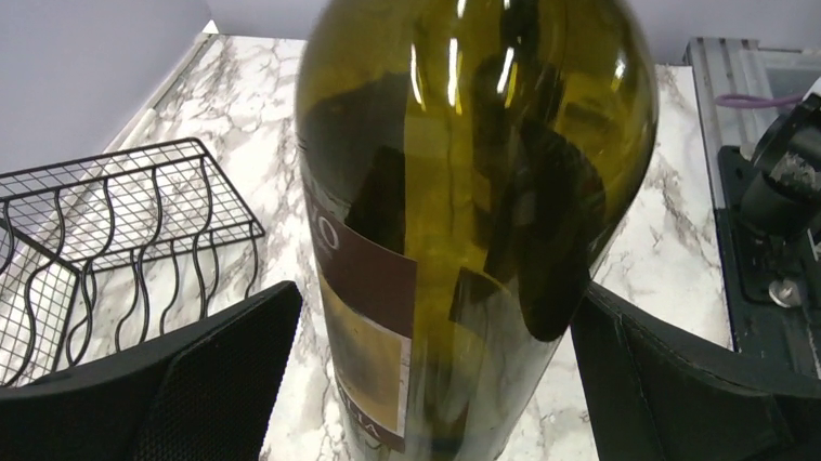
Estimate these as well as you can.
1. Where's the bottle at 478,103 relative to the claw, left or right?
From what I can see, right.
